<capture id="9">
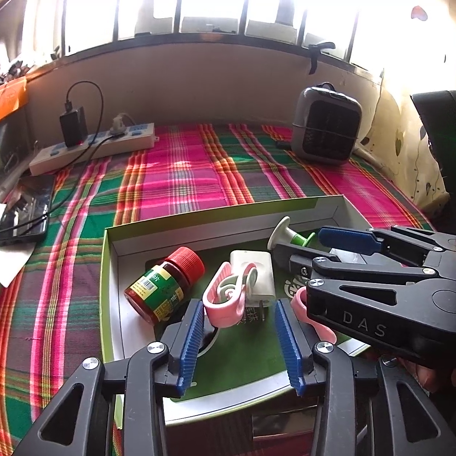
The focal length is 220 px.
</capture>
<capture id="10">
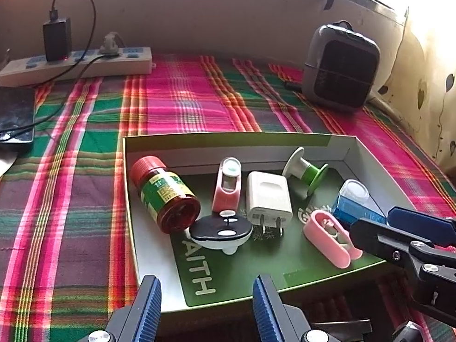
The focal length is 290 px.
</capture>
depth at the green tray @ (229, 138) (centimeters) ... 24
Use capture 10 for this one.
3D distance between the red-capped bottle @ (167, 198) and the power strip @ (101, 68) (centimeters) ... 31
